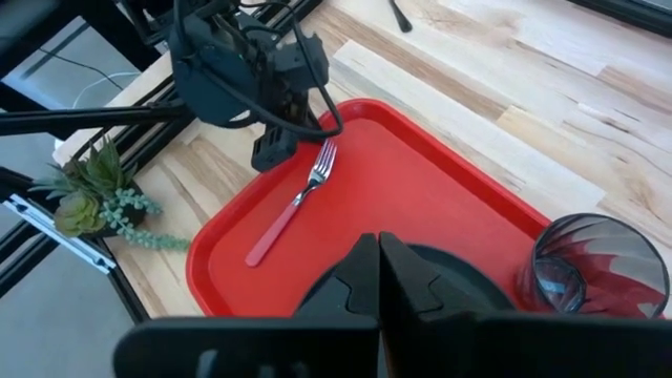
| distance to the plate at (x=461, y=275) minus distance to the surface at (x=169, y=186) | -17.1 centimetres |
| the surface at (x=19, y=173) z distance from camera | 45.0 centimetres |
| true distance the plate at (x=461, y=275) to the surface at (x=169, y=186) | 44.4 centimetres |
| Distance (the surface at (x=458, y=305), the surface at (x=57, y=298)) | 64.5 centimetres |
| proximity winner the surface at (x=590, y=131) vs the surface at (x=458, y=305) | The surface at (x=458, y=305) |
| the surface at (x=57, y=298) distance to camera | 50.3 centimetres |
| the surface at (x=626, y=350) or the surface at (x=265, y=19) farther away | The surface at (x=265, y=19) |
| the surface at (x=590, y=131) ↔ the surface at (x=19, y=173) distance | 74.0 centimetres |
